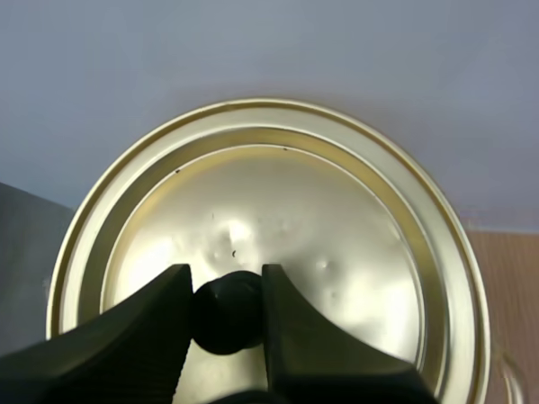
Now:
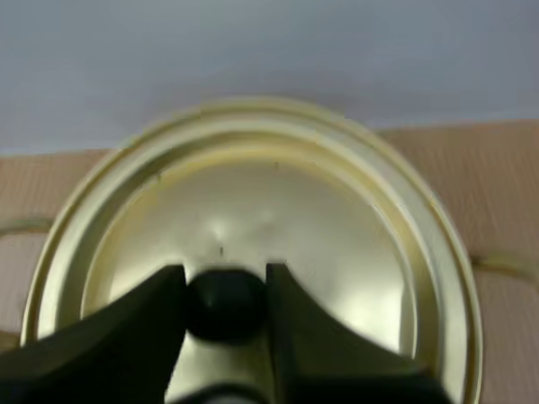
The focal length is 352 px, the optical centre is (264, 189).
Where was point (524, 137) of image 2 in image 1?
[530, 284]
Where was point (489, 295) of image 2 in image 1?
[495, 386]
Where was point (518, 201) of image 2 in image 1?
[522, 327]
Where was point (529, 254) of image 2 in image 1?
[526, 364]
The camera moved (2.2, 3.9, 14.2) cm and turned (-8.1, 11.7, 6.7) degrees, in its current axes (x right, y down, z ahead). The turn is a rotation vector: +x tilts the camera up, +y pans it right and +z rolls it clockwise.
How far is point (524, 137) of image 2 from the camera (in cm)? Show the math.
Same point in image 1: (530, 284)
Lens distortion: small
Without the rotation = (530, 284) rotated by (8.1, -11.7, -6.7) degrees = (432, 201)
Disparity in x = 432 − 524 = -92 px
Pixels from centre = 432 − 264 = 168 px
Depth = (focal length × move right − pixels from centre × move ahead) ÷ disparity = (352 × 2.2 − 168 × 14.2) ÷ (-92) = (774.4 − 2385.6) ÷ (-92) = -1611.2 ÷ (-92) = 17.5 cm
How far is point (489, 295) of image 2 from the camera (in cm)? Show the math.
Same point in image 1: (495, 386)
Lens distortion: small
Without the rotation = (495, 386) rotated by (8.1, -11.7, -6.7) degrees = (409, 290)
Disparity in x = 409 − 489 = -80 px
Pixels from centre = 409 − 264 = 145 px
Depth = (focal length × move right − pixels from centre × move ahead) ÷ disparity = (352 × 2.2 − 145 × 14.2) ÷ (-80) = (774.4 − 2059) ÷ (-80) = -1284.6 ÷ (-80) = 16.1 cm
